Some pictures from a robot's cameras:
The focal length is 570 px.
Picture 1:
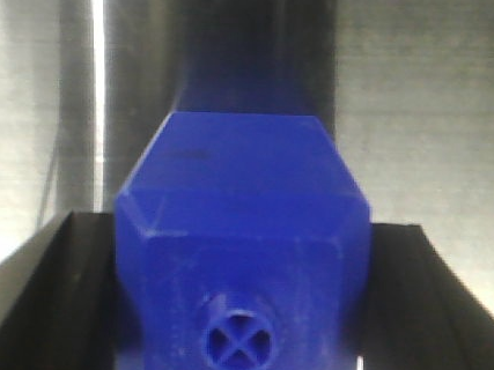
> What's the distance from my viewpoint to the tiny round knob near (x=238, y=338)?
3.7 inches.
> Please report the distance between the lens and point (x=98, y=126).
6.3 inches.
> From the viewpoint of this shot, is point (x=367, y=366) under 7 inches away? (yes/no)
Yes.
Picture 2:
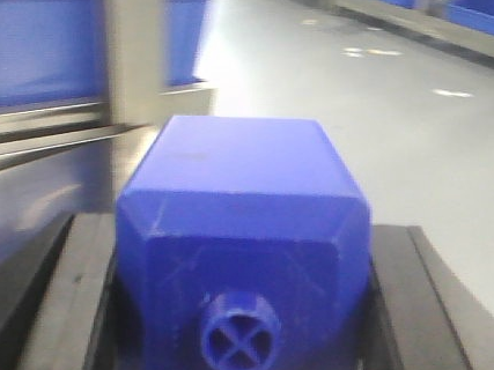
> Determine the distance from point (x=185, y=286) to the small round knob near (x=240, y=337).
0.5 inches.
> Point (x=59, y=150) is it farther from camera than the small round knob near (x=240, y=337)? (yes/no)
Yes.
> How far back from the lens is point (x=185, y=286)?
3.6 inches.
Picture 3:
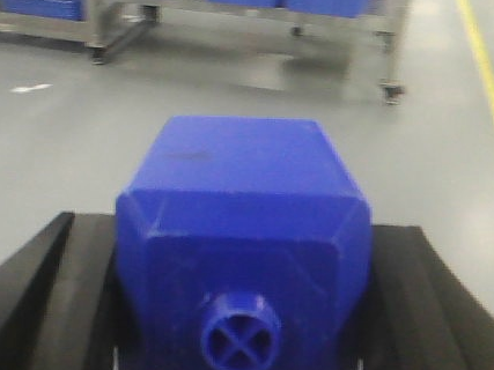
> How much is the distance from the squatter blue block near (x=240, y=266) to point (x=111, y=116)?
87.0 inches.
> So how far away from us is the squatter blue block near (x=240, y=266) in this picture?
3.6 inches.
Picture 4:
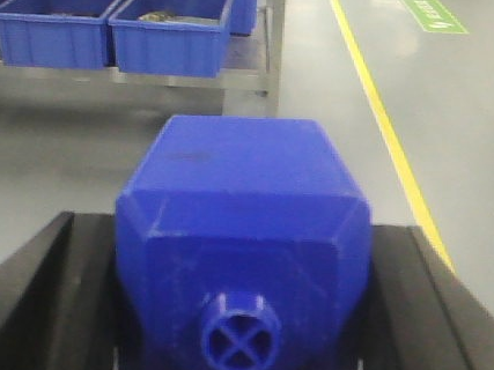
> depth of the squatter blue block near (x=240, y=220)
3.6 inches.
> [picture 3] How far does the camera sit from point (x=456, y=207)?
74.4 inches.
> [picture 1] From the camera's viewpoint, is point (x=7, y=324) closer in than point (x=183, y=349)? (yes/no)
Yes.
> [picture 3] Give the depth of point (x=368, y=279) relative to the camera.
3.9 inches.
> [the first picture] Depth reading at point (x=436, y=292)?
3.7 inches.
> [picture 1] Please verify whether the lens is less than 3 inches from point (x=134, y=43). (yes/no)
No.
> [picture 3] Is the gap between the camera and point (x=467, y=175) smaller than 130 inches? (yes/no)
Yes.
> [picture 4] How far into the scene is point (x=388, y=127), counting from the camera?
93.2 inches.
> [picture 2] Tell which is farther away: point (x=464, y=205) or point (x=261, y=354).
Point (x=464, y=205).
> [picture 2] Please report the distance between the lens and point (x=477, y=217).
79.1 inches.
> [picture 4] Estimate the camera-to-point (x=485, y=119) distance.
97.5 inches.
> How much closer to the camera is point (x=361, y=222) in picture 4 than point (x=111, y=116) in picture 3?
83.6 inches.
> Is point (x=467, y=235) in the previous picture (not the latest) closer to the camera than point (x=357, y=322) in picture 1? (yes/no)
No.
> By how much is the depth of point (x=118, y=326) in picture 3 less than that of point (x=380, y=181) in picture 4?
75.8 inches.
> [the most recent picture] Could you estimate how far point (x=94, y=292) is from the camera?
3.7 inches.
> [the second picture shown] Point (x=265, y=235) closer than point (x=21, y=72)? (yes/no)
Yes.
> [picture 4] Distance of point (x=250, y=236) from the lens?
3.5 inches.
